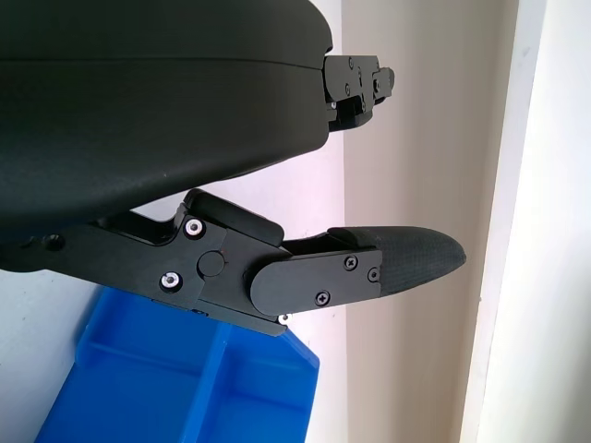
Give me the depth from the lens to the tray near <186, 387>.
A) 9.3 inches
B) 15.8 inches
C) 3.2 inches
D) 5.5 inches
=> D
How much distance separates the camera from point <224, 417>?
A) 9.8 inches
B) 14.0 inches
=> A
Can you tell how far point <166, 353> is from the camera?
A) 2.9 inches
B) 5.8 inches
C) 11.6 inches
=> B
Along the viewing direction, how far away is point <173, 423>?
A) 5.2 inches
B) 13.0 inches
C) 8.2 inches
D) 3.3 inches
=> A
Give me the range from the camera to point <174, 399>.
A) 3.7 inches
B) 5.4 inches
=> B
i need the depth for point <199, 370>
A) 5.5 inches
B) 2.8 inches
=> A
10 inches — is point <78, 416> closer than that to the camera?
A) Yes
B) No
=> A
